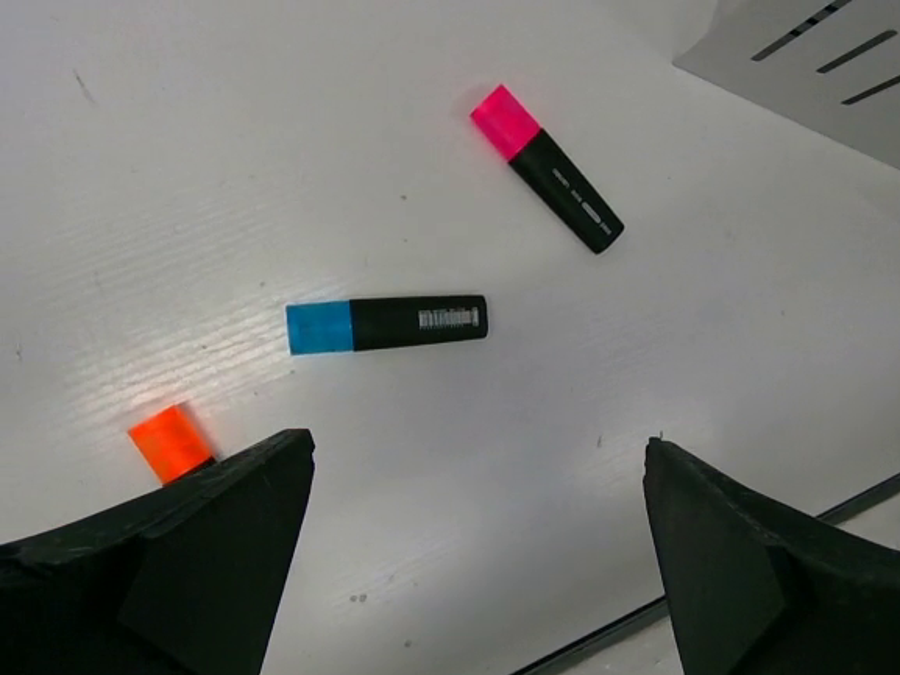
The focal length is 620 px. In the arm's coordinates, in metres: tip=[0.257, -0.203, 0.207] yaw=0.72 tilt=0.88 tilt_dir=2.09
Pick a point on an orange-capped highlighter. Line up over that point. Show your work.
Orange-capped highlighter: at (167, 440)
Going straight down, the gripper lands at: (404, 399)
Error right in the image ≈ -0.118 m
Error up in the image ≈ -0.019 m
Image right, in the arm's axes = (cos(yaw), sin(yaw)) = (cos(0.72), sin(0.72)) = (0.752, 0.659)
Image up, in the arm's axes = (-sin(yaw), cos(yaw)) = (-0.659, 0.752)
Move = error right × image right + error up × image up = -0.118 × (0.752, 0.659) + (-0.019) × (-0.659, 0.752) = (-0.076, -0.092) m
Goal = tip + move = (0.257, -0.203) + (-0.076, -0.092) = (0.181, -0.295) m
Distance to move = √((-0.076)² + (-0.092)²) = 0.119 m
Lined up before the move (within 0.02 m)? 0.119 ≥ 0.02, so no
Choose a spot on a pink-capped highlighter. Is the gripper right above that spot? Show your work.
Pink-capped highlighter: at (532, 151)
Going straight down, the gripper lands at: (404, 399)
Error right in the image ≈ 0.066 m
Error up in the image ≈ 0.135 m
Image right, in the arm's axes = (cos(yaw), sin(yaw)) = (cos(0.72), sin(0.72)) = (0.752, 0.659)
Image up, in the arm's axes = (-sin(yaw), cos(yaw)) = (-0.659, 0.752)
Move = error right × image right + error up × image up = 0.066 × (0.752, 0.659) + 0.135 × (-0.659, 0.752) = (-0.039, 0.145) m
Goal = tip + move = (0.257, -0.203) + (-0.039, 0.145) = (0.218, -0.058) m
Distance to move = √((-0.039)² + 0.145²) = 0.150 m
Lined up (within 0.02 m)? 0.150 ≥ 0.02, so no
